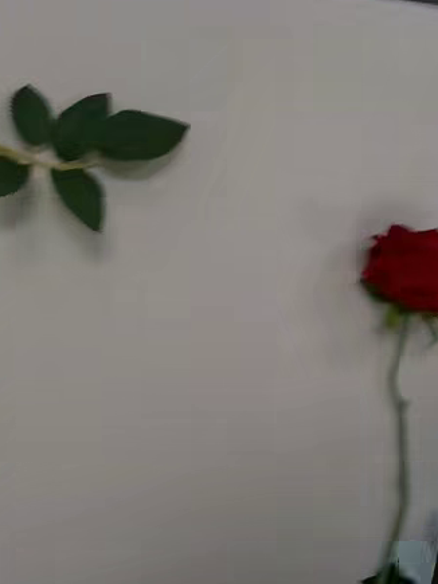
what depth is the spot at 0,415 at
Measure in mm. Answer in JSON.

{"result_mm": 318}

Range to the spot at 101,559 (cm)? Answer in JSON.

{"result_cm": 32.9}

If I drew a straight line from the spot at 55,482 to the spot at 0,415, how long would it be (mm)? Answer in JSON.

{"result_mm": 54}

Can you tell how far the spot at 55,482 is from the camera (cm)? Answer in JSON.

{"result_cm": 32.5}

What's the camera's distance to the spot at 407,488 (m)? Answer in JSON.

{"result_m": 0.421}

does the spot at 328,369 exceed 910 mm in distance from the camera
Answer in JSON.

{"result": false}

